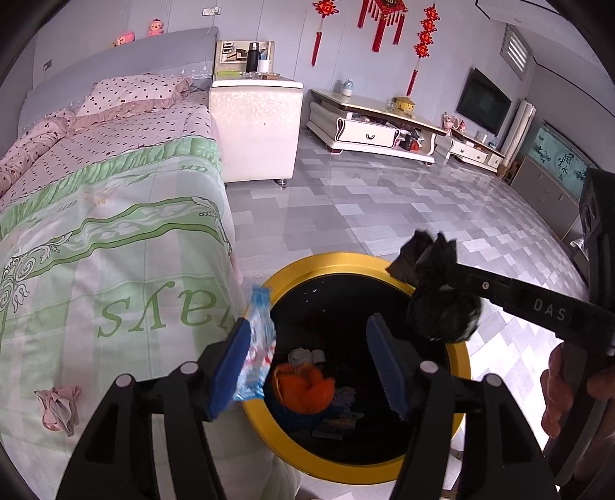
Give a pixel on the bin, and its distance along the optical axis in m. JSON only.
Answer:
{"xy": [461, 362], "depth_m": 0.222}

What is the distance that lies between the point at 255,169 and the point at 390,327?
111.9 cm

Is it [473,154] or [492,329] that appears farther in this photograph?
[473,154]

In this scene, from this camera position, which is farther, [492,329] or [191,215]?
[492,329]

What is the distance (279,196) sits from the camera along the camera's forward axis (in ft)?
4.177

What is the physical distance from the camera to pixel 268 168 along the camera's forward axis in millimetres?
1237

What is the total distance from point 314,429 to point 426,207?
62.43 inches

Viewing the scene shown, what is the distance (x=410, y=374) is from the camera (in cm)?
7.0

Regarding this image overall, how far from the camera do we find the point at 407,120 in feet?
5.771

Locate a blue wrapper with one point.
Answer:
(258,346)

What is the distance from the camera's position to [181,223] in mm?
325

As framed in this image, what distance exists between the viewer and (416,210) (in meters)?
1.454

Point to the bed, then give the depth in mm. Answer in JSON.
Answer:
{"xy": [115, 238], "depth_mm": 288}

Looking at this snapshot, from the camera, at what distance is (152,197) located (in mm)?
366

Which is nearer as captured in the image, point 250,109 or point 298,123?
point 250,109

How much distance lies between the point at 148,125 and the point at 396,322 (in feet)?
3.665

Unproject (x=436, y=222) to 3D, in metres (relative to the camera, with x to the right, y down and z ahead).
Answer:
(0.854, -0.189, 1.405)

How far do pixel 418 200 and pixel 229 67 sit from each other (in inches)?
69.09

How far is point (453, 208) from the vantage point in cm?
164.5

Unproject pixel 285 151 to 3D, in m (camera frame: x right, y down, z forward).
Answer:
(-0.118, -0.524, 1.192)
